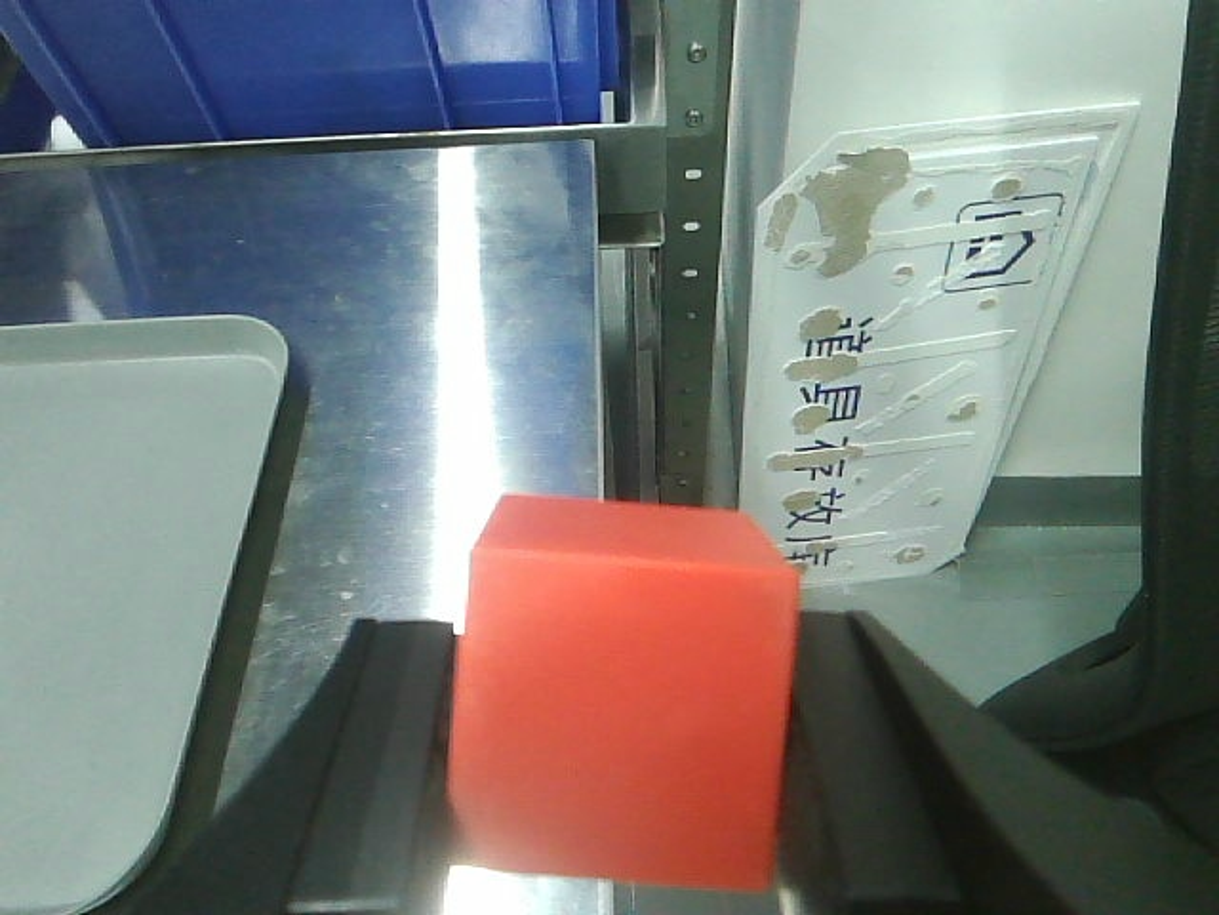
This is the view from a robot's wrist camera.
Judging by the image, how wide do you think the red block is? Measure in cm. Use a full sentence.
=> The real-world width of the red block is close to 3.3 centimetres.
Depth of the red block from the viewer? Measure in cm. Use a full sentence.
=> From the lens, the red block is about 9.1 centimetres away.
